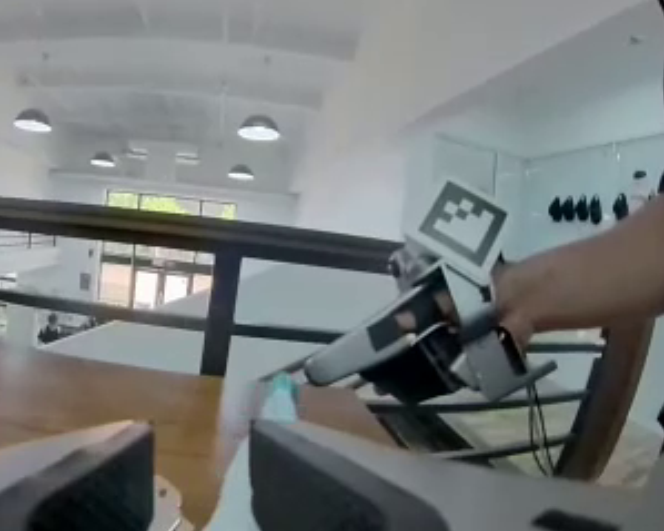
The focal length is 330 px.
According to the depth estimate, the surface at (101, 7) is 2.7 meters from the camera.
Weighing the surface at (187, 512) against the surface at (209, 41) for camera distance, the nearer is the surface at (187, 512).
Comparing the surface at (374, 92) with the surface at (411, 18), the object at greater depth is the surface at (374, 92).
